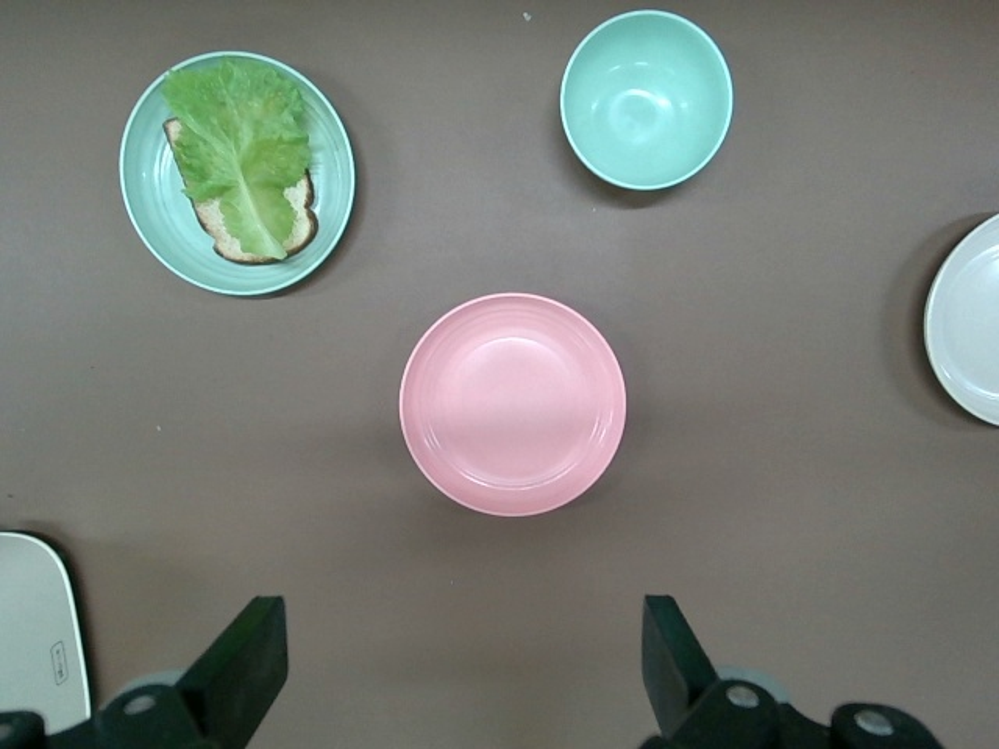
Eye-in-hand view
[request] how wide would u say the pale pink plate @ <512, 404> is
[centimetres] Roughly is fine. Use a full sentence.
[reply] The pale pink plate @ <512, 404> is approximately 20 cm in width.
